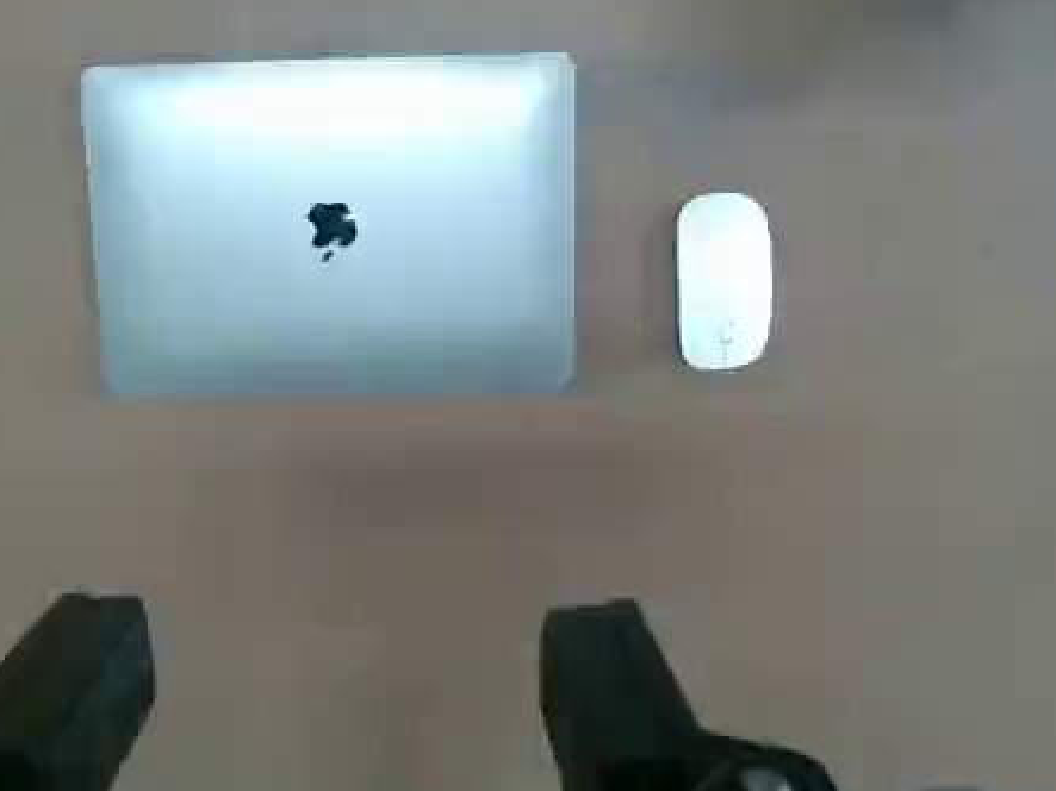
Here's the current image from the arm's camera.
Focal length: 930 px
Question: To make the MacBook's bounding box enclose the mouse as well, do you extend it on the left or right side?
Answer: right

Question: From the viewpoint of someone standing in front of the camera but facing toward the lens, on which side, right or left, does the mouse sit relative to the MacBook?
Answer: left

